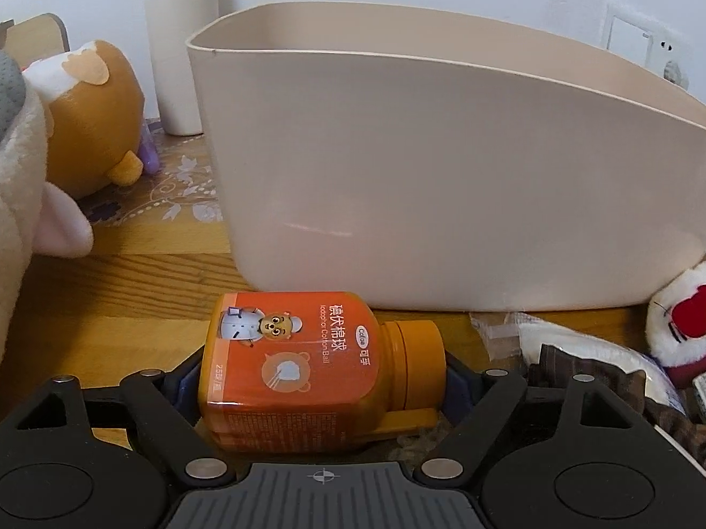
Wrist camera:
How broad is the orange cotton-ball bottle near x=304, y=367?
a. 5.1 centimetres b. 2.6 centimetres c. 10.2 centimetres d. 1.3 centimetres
a. 5.1 centimetres
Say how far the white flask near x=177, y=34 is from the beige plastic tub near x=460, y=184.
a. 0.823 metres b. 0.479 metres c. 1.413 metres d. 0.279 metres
d. 0.279 metres
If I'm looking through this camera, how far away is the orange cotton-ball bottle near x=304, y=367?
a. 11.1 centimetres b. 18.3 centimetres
a. 11.1 centimetres
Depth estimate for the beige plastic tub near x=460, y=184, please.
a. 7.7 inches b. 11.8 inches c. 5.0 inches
c. 5.0 inches
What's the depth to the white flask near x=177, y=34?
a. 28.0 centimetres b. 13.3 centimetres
a. 28.0 centimetres
